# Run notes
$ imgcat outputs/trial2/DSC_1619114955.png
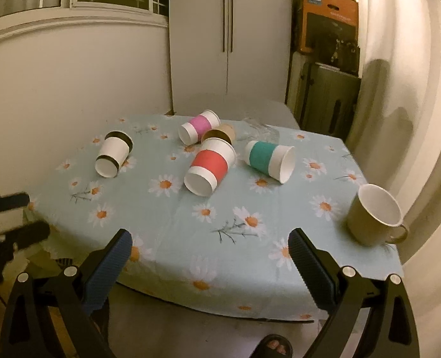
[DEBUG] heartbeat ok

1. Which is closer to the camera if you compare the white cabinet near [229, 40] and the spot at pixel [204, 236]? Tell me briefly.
Should be the spot at pixel [204, 236].
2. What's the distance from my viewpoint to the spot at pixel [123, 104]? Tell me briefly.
Depth: 1.038 m.
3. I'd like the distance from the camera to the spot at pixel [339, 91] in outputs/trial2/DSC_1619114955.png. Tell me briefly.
Close to 0.916 m.
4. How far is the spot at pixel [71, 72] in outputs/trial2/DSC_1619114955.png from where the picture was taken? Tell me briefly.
I'd estimate 0.579 m.
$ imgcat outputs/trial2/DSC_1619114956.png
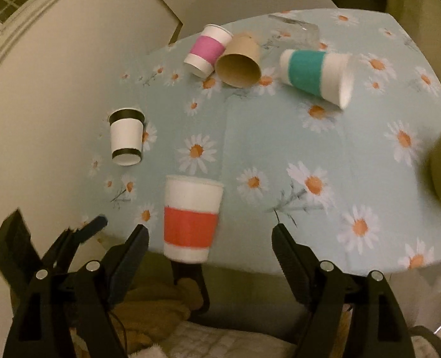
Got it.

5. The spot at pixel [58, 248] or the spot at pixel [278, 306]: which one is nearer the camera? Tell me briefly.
The closer one is the spot at pixel [58, 248].
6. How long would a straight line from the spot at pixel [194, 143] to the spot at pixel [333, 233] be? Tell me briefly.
The distance is about 0.232 m.
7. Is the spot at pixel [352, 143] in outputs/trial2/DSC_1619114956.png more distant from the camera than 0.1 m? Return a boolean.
true
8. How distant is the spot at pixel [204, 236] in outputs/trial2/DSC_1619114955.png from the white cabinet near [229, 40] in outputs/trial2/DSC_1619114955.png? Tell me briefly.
The distance is about 1.543 m.
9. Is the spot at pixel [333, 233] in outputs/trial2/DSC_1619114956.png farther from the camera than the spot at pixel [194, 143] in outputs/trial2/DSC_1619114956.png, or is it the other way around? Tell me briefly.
The spot at pixel [194, 143] in outputs/trial2/DSC_1619114956.png is the farther one.
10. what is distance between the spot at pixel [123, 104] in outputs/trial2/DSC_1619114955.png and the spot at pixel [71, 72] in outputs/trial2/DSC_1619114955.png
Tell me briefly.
I get 0.463 m.
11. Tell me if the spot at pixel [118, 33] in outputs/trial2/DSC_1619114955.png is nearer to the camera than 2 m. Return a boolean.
true
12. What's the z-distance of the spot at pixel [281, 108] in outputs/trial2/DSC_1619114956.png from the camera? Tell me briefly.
Depth: 0.250 m.
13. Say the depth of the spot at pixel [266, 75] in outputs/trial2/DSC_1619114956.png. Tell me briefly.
It's about 0.276 m away.
